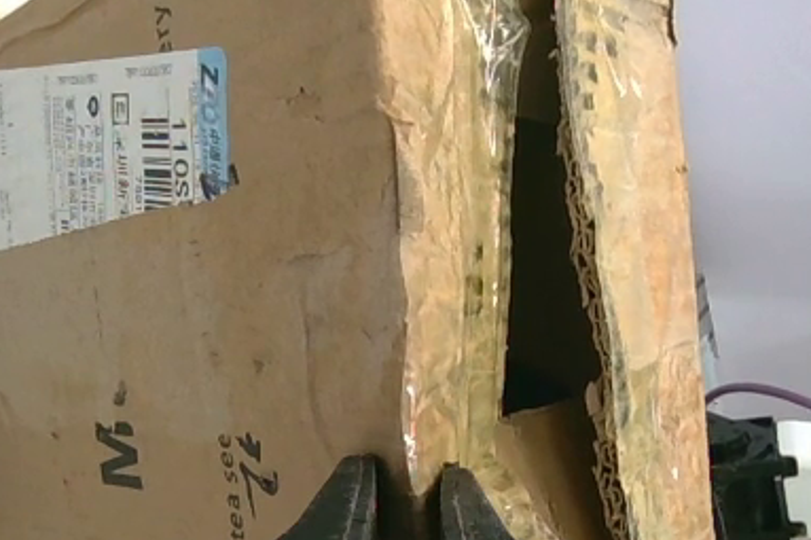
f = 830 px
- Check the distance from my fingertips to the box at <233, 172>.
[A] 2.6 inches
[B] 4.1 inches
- A
